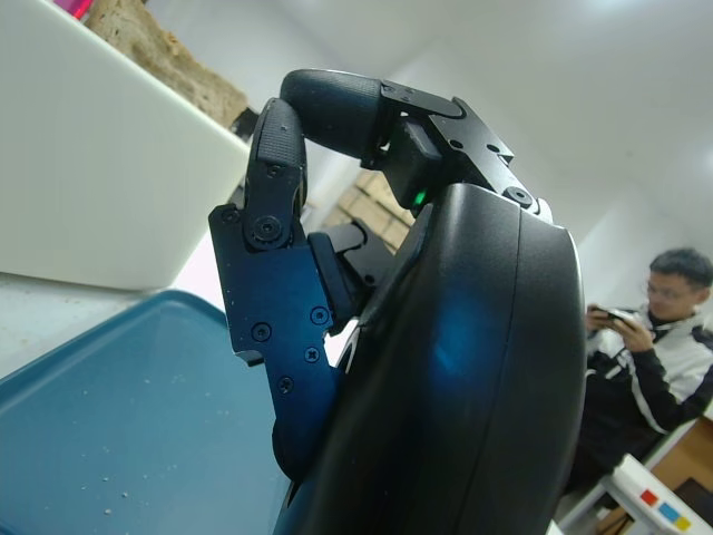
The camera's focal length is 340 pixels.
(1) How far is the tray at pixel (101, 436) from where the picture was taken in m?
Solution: 0.172 m
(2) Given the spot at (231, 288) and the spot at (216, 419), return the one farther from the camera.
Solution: the spot at (216, 419)
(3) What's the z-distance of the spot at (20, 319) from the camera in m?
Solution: 0.201 m
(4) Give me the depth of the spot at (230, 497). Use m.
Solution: 0.189 m
